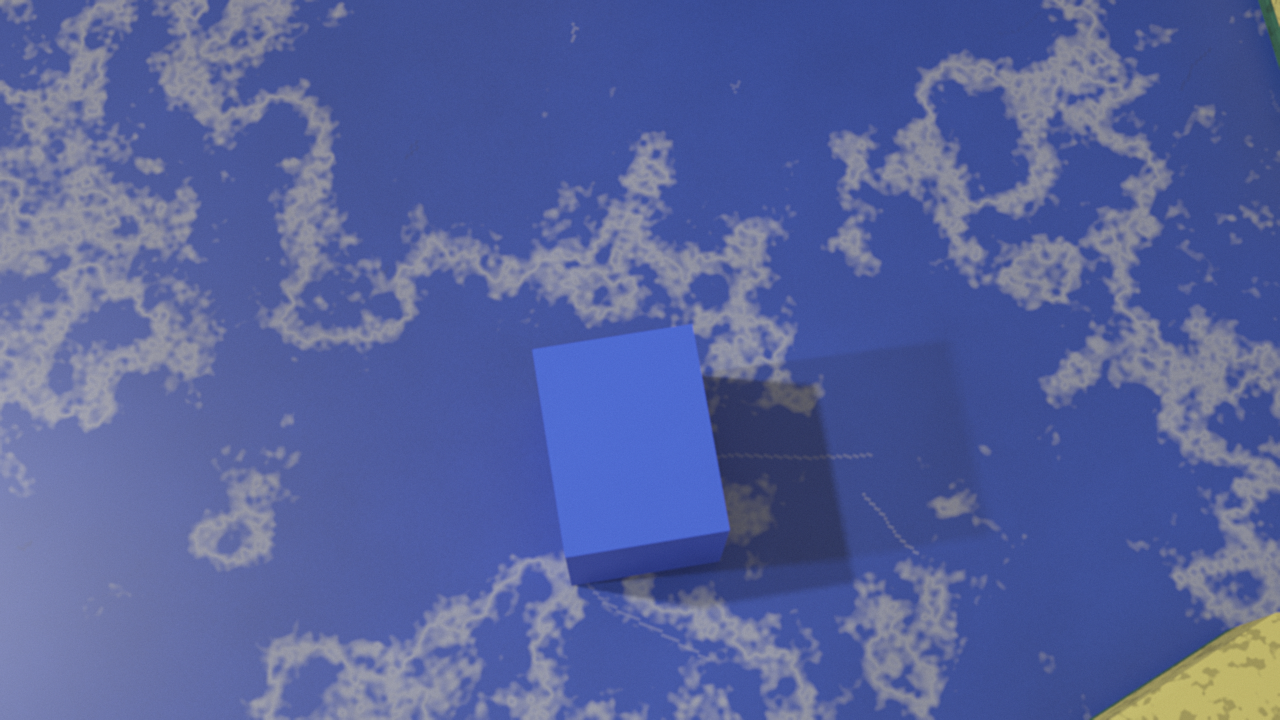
the block near (x=631, y=454)–the spot at pixel (x=101, y=395) distance (millimeters): 136
front-most of the spot at pixel (x=876, y=159), the spot at pixel (x=554, y=354): spot at pixel (x=554, y=354)
lens-to-block near (x=631, y=454) distance (millimeters): 379
depth to the spot at pixel (x=1055, y=335) (millimeters): 432
the spot at pixel (x=697, y=491)–the spot at pixel (x=610, y=526) distance (millimeters): 20
viewer distance to the spot at pixel (x=564, y=534) (millimeters): 374
the spot at pixel (x=1055, y=335) → the spot at pixel (x=554, y=354) length (millimeters): 128
the spot at pixel (x=697, y=491) distance to camera (millimeters): 377
